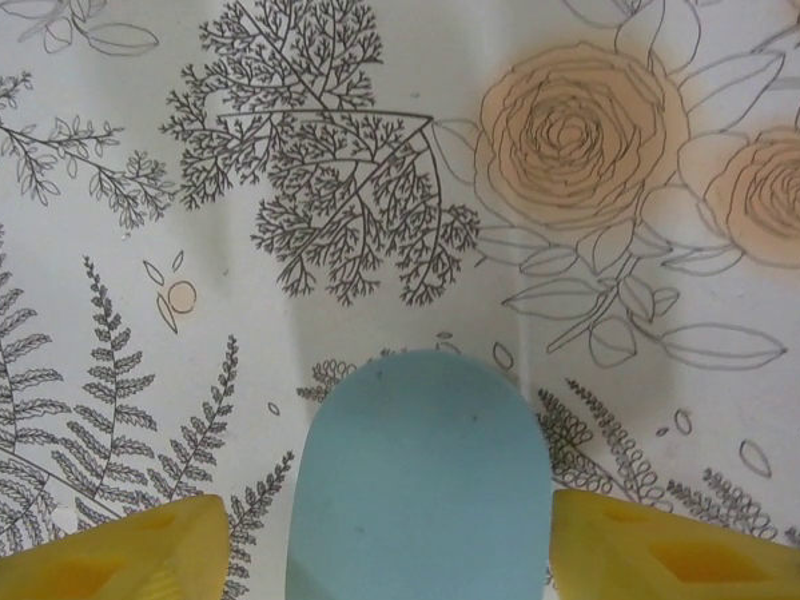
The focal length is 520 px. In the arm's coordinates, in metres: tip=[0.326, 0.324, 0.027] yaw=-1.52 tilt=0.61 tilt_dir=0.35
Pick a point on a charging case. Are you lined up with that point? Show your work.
Charging case: at (412, 501)
Spot straight below the gripper: (388, 519)
Offset right in the picture ~ 0.005 m
Offset up in the picture ~ 0.005 m
Picture right, in the arm's axes = (cos(yaw), sin(yaw)) = (cos(-1.52), sin(-1.52)) = (0.051, -0.999)
Picture up, in the arm's axes = (-sin(yaw), cos(yaw)) = (0.999, 0.051)
Move = offset right * picture right + offset up * picture up = 0.005 * (0.051, -0.999) + 0.005 * (0.999, 0.051) = (0.005, -0.005) m
Goal = tip + move = (0.326, 0.324) + (0.005, -0.005) = (0.331, 0.319) m
Distance to move = sqrt(0.005**2 + (-0.005)**2) = 0.007 m
Lined up (within 0.02 m)? 0.007 < 0.02, so yes
